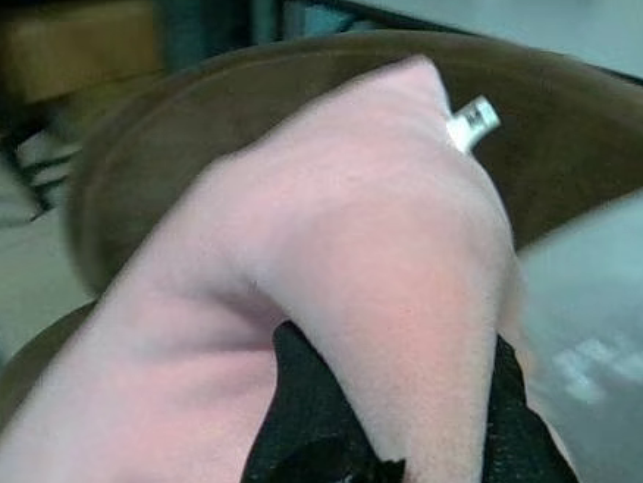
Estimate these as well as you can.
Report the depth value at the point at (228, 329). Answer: Roughly 10.7cm
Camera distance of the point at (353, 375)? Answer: Roughly 6.4cm
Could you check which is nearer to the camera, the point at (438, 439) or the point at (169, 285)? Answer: The point at (438, 439)
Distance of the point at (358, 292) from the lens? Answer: Roughly 6.7cm
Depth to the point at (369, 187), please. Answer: Roughly 8.6cm
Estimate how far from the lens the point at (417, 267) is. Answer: Roughly 6.8cm
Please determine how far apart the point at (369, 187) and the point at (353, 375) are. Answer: Roughly 3.2cm
